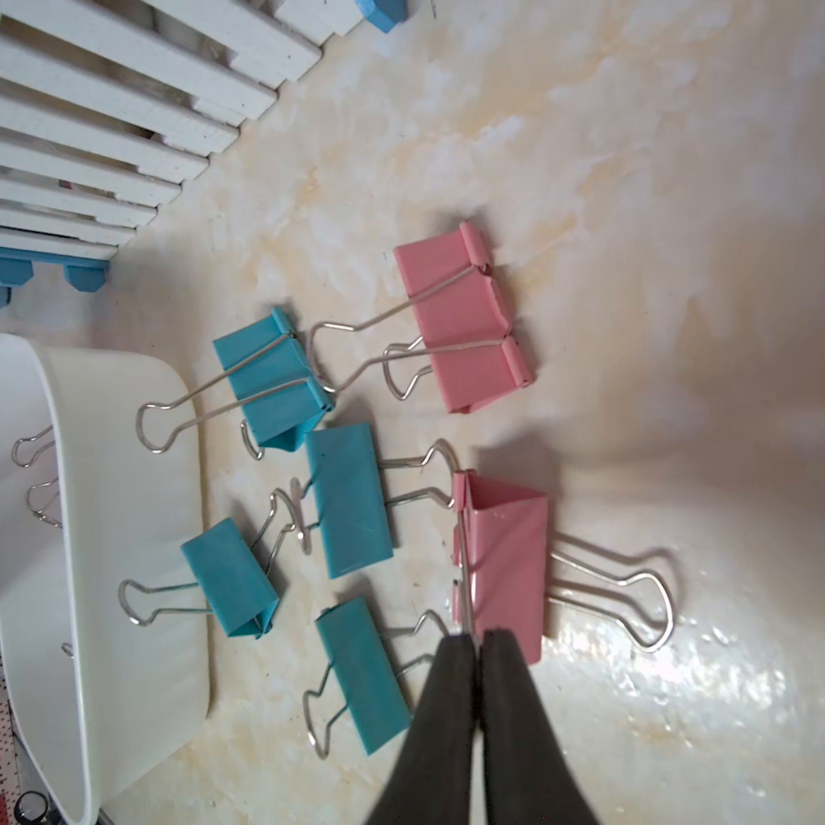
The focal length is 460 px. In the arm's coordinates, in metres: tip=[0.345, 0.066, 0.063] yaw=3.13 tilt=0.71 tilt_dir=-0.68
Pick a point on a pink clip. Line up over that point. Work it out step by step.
Pink clip: pixel (508, 565)
Going straight down, the gripper lands at: (575, 579)
Error right in the picture: about -0.014 m
Error up in the picture: about 0.006 m
Picture right, in the arm's axes = (cos(yaw), sin(yaw)) = (cos(3.13), sin(3.13)) = (-1.000, 0.012)
Picture up, in the arm's axes = (-sin(yaw), cos(yaw)) = (-0.012, -1.000)
Move = error right * picture right + error up * picture up = -0.014 * (-1.000, 0.012) + 0.006 * (-0.012, -1.000) = (0.014, -0.006) m
New position = tip + move = (0.345, 0.066) + (0.014, -0.006) = (0.359, 0.060) m
Length of the move = sqrt(0.014^2 + (-0.006)^2) = 0.015 m
Lined up to begin with (within 0.02 m)? 0.015 < 0.02, so yes
